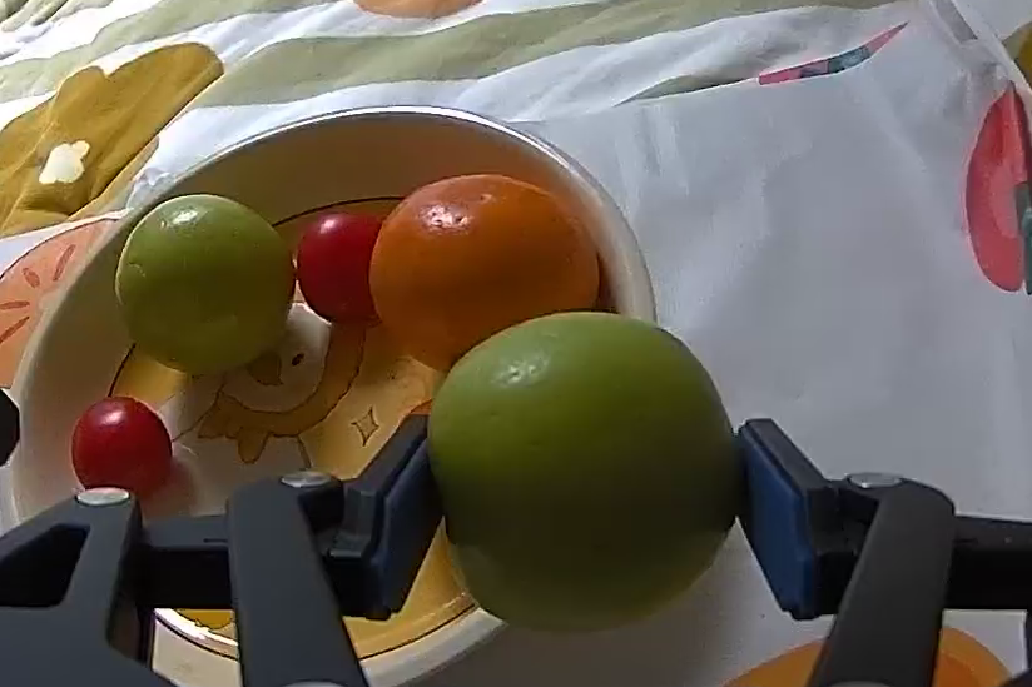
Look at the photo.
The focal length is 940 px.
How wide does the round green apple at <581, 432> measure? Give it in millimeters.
Somewhere near 41 millimeters.
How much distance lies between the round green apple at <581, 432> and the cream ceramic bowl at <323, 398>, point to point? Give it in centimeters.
The distance is about 17.6 centimeters.
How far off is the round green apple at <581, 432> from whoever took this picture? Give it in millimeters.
Around 117 millimeters.
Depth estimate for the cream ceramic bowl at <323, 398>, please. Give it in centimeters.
I'd say 27.3 centimeters.
